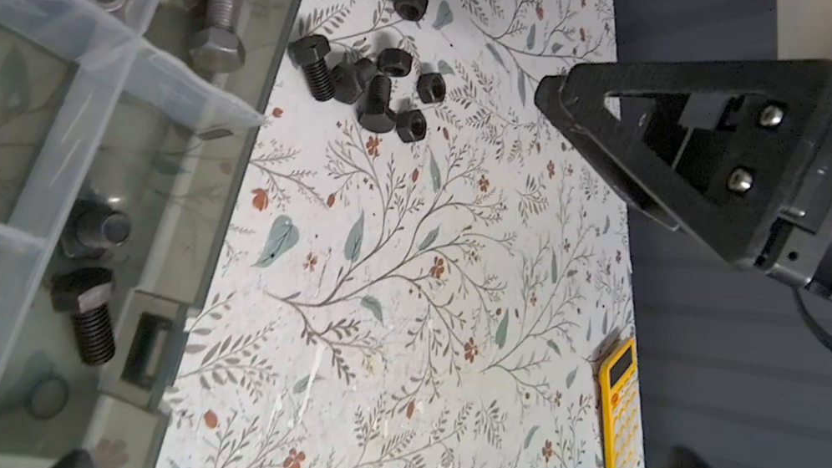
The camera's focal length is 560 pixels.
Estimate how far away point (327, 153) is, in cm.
34.7
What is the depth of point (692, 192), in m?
0.19
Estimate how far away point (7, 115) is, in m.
0.22
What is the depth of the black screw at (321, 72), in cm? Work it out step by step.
True size ≈ 3.7 cm
Endpoints: (303, 38), (333, 95)
Apparent size = sqrt((333 - 303)^2 + (95 - 38)^2) = 64 px
Distance from the camera = focal length * true size / apparent size = 560 * 3.7 / 64 = 32.4 cm
